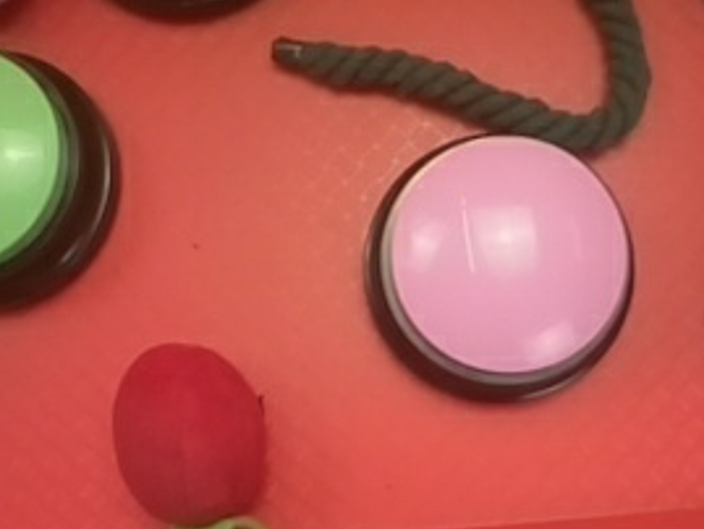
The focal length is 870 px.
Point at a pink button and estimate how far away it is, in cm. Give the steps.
Position in the image: (509, 265)
Opposite edges: (385, 227), (627, 294)
Size in pixels = sqrt((627 - 385)^2 + (294 - 227)^2) = 251 px
Physical size: about 8.6 cm
Depth = focal length * physical size / size in pixels = 870 * 8.6 / 251 = 29.8 cm
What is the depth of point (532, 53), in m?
0.33
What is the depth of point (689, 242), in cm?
32.6
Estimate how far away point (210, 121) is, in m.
0.32
